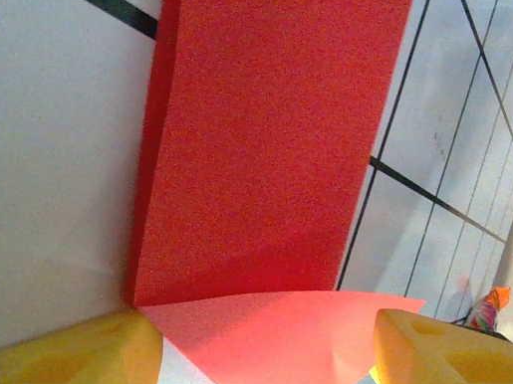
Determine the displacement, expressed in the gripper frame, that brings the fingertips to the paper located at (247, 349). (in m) 0.005 meters to the left, 0.020 meters down and 0.010 meters forward
